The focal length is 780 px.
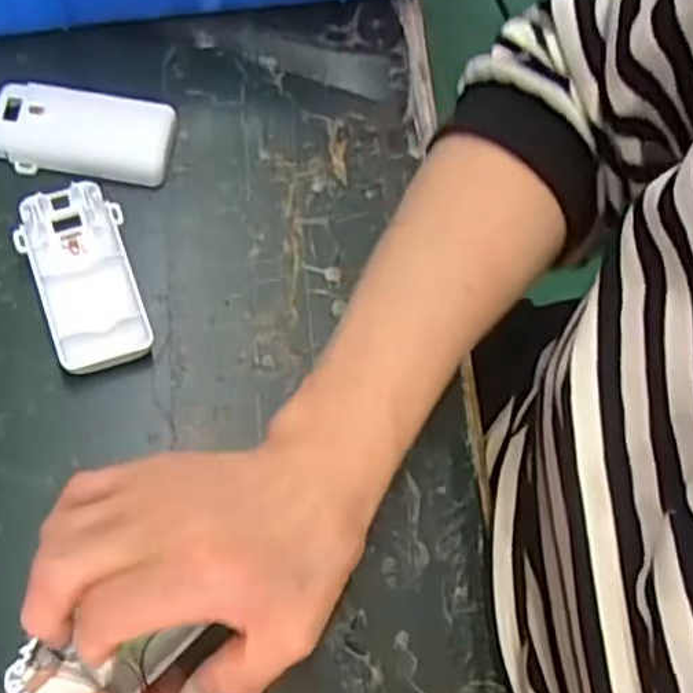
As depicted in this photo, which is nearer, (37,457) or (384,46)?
(37,457)

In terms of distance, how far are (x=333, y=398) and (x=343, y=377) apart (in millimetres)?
10

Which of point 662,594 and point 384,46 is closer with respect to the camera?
point 662,594

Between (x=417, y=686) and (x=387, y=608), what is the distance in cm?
3.5

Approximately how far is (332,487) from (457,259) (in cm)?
10.9

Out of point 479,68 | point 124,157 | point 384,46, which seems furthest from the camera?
point 384,46

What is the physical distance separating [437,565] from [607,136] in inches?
7.13

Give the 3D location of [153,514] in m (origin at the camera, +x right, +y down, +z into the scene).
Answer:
(-0.064, 0.056, 0.250)

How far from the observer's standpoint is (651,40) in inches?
11.99

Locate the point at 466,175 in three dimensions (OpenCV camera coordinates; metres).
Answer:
(0.044, -0.064, 0.342)

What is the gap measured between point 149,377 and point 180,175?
0.379 feet

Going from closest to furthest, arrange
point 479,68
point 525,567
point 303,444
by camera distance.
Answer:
point 303,444 → point 525,567 → point 479,68

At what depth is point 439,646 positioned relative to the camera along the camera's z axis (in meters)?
0.34

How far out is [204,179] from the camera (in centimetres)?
42.8

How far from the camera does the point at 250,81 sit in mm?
455

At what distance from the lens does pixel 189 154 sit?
431 millimetres

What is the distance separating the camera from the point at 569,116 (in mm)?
337

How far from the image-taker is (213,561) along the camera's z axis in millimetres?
239

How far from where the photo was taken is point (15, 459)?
0.34 meters

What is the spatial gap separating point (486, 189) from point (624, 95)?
0.05 m

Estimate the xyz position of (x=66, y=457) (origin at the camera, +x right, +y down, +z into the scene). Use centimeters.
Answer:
(-13.1, 5.1, 34.8)

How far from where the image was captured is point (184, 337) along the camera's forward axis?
0.38 meters

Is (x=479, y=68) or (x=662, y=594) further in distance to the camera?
(x=479, y=68)
